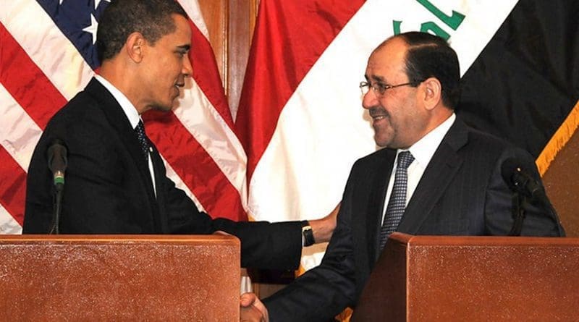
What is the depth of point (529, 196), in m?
2.15
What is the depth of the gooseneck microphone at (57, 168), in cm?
205.1
